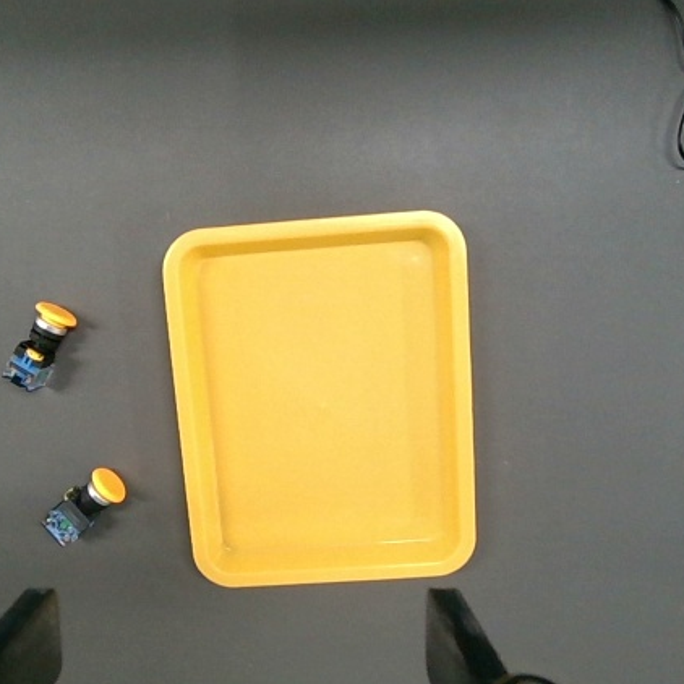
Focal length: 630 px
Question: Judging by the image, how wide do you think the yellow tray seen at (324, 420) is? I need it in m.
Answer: 0.268 metres

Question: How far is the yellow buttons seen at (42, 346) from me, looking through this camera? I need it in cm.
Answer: 57.5 centimetres

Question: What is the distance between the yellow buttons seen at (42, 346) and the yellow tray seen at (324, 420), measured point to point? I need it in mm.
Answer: 271 millimetres

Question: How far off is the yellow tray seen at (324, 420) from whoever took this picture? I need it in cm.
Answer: 59.8 centimetres

